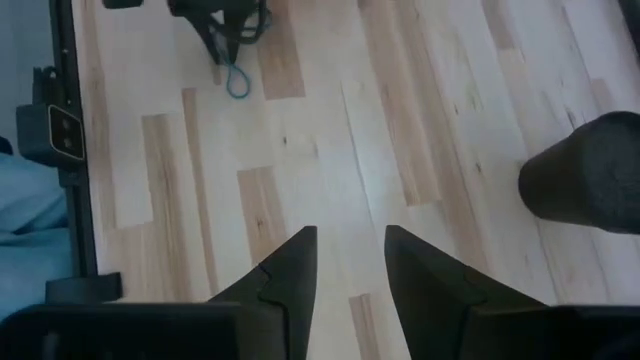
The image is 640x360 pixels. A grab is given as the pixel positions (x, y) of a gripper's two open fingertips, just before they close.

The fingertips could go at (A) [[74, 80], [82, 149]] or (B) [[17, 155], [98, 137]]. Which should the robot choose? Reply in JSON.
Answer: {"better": "B", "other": "finger_hits_object"}

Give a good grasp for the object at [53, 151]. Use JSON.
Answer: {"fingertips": [[57, 104], [59, 177]]}

